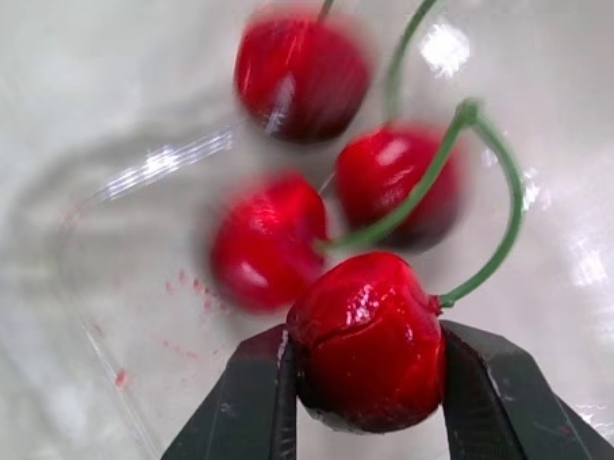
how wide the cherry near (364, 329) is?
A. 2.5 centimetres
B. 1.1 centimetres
A.

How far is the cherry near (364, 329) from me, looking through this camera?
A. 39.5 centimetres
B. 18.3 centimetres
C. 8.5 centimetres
C.

